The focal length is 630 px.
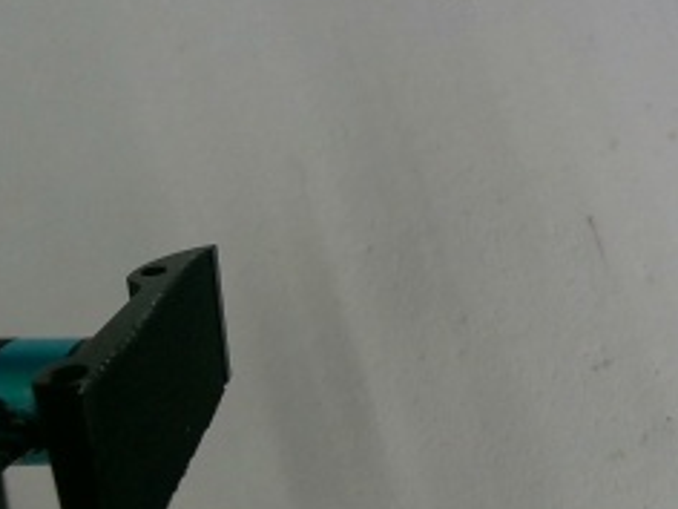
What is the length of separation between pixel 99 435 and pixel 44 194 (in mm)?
131

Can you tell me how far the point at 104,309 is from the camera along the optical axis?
175 mm

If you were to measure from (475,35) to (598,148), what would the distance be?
54 mm

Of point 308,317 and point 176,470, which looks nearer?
point 176,470

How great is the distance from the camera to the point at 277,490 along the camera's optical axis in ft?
0.570

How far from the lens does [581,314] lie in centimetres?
18.7

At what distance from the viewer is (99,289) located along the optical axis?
17.6 centimetres

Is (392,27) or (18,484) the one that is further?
(392,27)

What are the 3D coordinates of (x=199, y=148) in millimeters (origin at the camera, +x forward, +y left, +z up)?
(183, 39, 31)

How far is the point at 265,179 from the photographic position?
183 mm

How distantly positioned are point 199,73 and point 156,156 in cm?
2.8

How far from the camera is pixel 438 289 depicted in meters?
0.184

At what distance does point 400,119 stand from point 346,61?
0.95 inches

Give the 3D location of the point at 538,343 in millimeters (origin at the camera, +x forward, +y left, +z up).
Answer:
(184, -61, -27)

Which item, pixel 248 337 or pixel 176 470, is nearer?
pixel 176 470

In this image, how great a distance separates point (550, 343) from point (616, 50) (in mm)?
100

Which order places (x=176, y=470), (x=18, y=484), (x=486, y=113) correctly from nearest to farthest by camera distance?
(x=176, y=470)
(x=18, y=484)
(x=486, y=113)

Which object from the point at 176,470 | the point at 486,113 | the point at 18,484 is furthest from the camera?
the point at 486,113

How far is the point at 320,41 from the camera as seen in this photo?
18.9 cm

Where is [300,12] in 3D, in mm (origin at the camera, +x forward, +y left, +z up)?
(190, 11, 73)

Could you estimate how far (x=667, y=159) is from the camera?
19.5cm

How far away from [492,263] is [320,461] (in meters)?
0.076

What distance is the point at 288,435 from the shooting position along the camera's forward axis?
17.6cm
